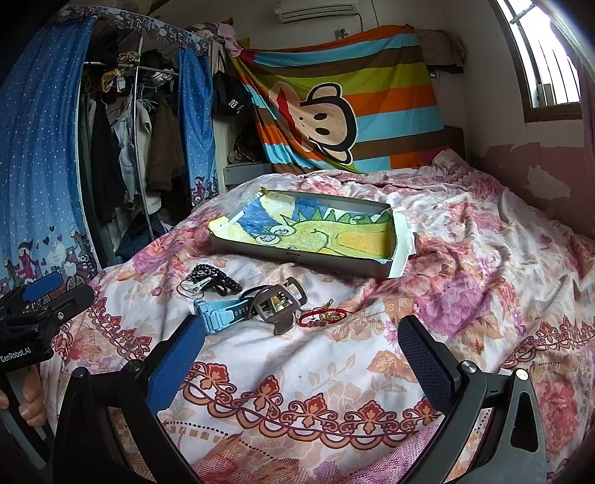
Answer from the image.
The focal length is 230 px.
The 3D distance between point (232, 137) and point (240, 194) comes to 115 cm.
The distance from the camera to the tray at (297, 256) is 38 cm.
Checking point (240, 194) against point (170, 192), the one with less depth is point (240, 194).
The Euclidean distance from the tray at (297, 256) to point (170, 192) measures 121 cm.
